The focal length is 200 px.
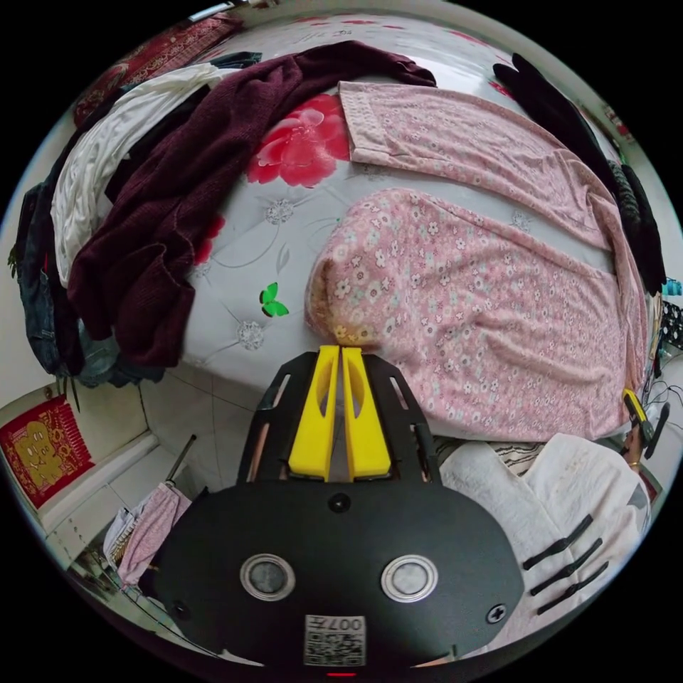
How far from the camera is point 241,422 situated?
4.136 feet

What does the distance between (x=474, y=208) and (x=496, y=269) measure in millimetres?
77

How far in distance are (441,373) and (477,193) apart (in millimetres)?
223

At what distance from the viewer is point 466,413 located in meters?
0.190

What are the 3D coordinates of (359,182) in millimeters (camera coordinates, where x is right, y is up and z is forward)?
(17, 183, 177)

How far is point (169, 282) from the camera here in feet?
0.552

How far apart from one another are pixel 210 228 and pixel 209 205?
0.037 meters

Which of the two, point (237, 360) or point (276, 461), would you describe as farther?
point (237, 360)

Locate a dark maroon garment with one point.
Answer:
[163,206]

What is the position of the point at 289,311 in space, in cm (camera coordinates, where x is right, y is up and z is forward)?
(-5.7, 3.7, 20.4)

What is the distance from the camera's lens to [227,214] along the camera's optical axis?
0.196m

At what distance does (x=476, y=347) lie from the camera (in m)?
0.190

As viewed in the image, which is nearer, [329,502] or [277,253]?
[329,502]

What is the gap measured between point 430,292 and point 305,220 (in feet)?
0.503

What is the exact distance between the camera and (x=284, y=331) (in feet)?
0.679

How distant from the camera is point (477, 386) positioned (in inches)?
7.63

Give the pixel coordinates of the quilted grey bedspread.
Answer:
[277, 235]

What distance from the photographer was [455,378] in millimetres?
190

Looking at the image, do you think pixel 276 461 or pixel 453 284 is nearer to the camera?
pixel 276 461
